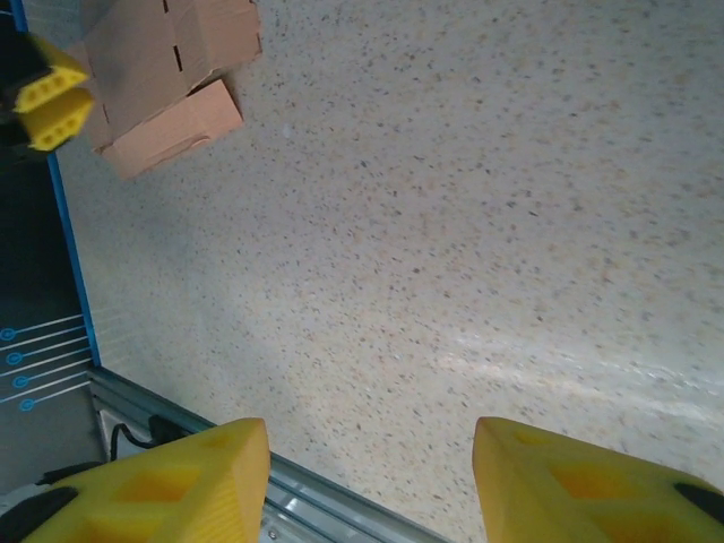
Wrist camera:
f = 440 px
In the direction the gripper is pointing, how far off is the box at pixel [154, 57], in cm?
Close to 34.0 cm.
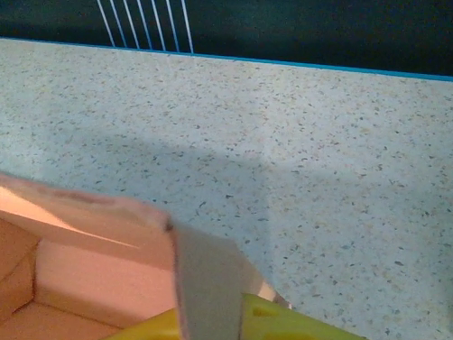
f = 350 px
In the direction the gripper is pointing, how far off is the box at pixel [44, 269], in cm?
Close to 6.8 cm.
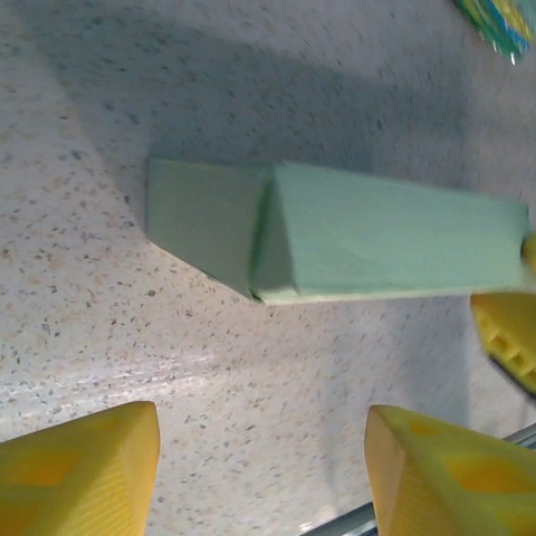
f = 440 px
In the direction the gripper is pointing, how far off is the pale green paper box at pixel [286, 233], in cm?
Close to 4.5 cm.
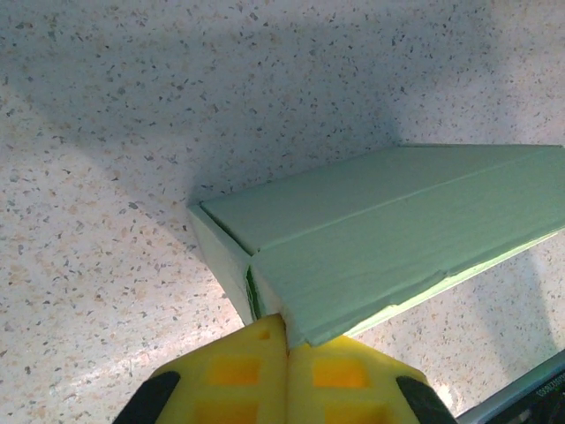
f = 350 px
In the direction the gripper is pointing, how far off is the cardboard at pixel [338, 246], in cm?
Close to 2.4 cm.
